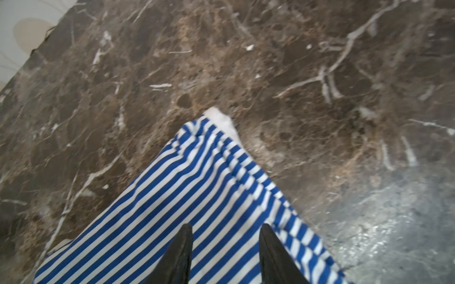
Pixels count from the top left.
(1) My fingers vs the striped cloth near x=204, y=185: how far apart, left to right?
Solution: left by 0.7 inches
(2) What is the projected distance from the fingertips to the striped cloth along the approach direction?
Solution: about 1.7 inches
